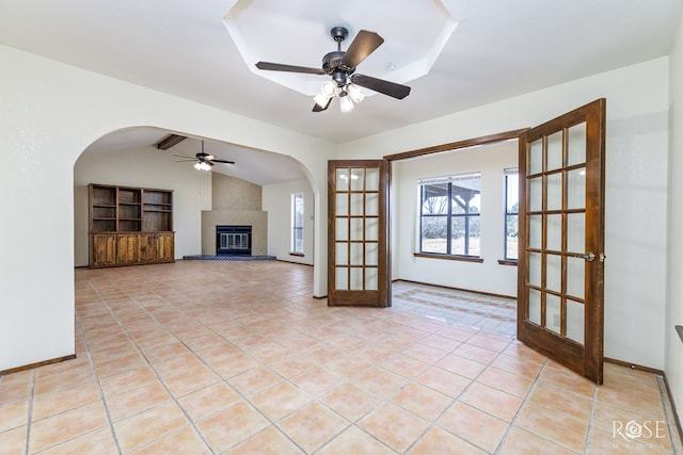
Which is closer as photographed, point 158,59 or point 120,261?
point 158,59

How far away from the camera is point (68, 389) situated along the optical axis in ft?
7.04

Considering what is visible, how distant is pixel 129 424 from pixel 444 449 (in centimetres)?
182

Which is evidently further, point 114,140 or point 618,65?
point 114,140

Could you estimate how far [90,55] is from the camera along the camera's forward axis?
7.99 ft

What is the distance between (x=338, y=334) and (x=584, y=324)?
218 cm

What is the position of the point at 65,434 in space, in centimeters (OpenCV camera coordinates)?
(-156, 117, 169)

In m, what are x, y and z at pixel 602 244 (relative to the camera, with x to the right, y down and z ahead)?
(1.94, 0.13, 2.22)

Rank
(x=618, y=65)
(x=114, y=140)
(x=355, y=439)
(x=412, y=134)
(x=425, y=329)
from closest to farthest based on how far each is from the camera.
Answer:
(x=355, y=439) → (x=618, y=65) → (x=425, y=329) → (x=412, y=134) → (x=114, y=140)

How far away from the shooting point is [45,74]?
8.05 ft

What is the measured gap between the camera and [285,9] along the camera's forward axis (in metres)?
2.04

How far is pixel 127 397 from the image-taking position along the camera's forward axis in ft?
6.73

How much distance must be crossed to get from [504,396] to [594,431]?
0.49 metres

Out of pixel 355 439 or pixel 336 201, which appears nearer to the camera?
pixel 355 439

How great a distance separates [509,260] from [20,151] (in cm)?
589

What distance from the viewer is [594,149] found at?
89.2 inches

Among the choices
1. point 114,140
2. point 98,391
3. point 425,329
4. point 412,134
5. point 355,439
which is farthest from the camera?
point 114,140

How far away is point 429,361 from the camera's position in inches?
103

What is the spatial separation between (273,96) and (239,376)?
2.68 metres

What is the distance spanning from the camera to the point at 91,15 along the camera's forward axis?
1972 millimetres

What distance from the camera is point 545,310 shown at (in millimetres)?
2766

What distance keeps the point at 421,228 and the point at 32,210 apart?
18.1ft

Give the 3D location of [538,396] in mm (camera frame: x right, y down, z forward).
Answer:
(1376, 1186, 2092)
